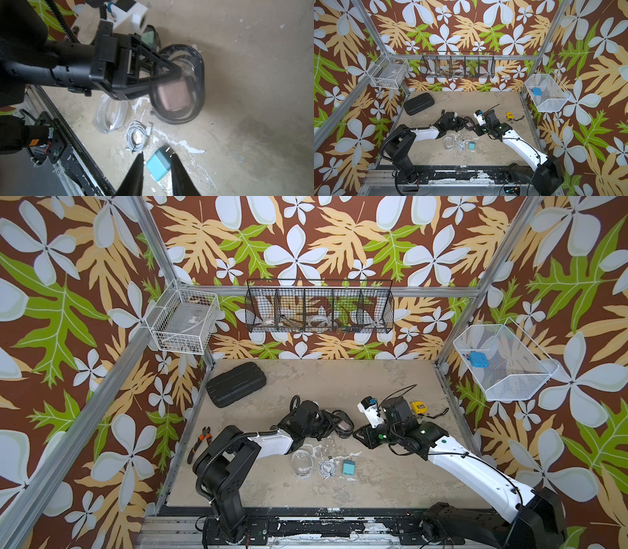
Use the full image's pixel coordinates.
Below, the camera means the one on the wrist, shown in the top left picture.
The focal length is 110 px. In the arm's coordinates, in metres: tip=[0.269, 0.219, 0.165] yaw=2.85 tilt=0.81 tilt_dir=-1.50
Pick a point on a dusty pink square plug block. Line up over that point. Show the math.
Dusty pink square plug block: at (173, 97)
Where the gripper would land: (182, 143)
Gap right in the picture ≈ 0.007 m (measured parallel to the ground, though from here the point appears left of the landing spot)
Gap up in the picture ≈ 0.065 m
Picture right, in the arm's axes = (cos(yaw), sin(yaw)) = (cos(2.85), sin(2.85)) = (-0.958, 0.287)
Picture up, in the arm's axes = (-sin(yaw), cos(yaw)) = (-0.287, -0.958)
Move = gap right · picture right + gap up · picture up = 0.007 · (-0.958, 0.287) + 0.065 · (-0.287, -0.958) = (-0.025, -0.060) m
New position = tip + move = (0.269, 0.219) + (-0.025, -0.060) = (0.244, 0.159) m
Distance to move = √((-0.025)² + (-0.060)²) = 0.065 m
Lined up to begin with (within 0.02 m)? 0.065 ≥ 0.02, so no
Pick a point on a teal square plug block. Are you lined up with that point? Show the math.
Teal square plug block: at (159, 167)
Where the gripper would land: (182, 143)
Gap right in the picture ≈ -0.043 m
Gap up in the picture ≈ -0.041 m
Picture right, in the arm's axes = (cos(yaw), sin(yaw)) = (cos(2.85), sin(2.85)) = (-0.958, 0.287)
Picture up, in the arm's axes = (-sin(yaw), cos(yaw)) = (-0.287, -0.958)
Move = gap right · picture right + gap up · picture up = -0.043 · (-0.958, 0.287) + (-0.041) · (-0.287, -0.958) = (0.053, 0.027) m
New position = tip + move = (0.269, 0.219) + (0.053, 0.027) = (0.322, 0.246) m
Distance to move = √(0.053² + 0.027²) = 0.059 m
Lined up (within 0.02 m)? 0.059 ≥ 0.02, so no
